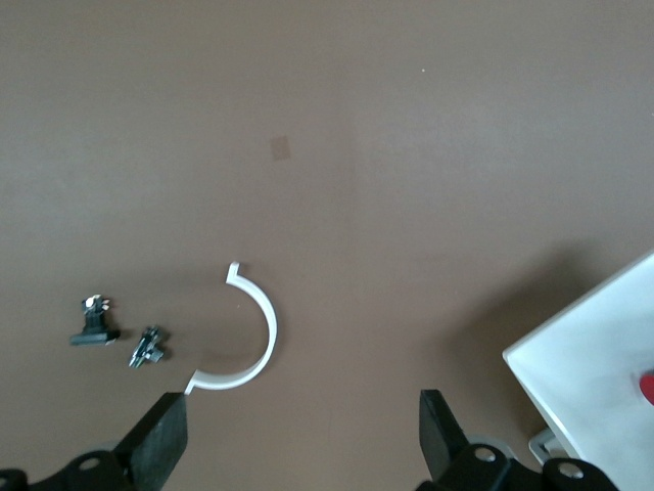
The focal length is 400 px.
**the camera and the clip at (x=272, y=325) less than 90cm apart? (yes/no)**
yes

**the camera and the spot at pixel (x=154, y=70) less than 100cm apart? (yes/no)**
yes

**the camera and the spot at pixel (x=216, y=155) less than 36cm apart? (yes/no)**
no

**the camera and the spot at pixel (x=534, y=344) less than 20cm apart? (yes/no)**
no

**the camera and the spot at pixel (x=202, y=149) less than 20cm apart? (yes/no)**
no

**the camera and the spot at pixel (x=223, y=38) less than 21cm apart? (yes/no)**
no

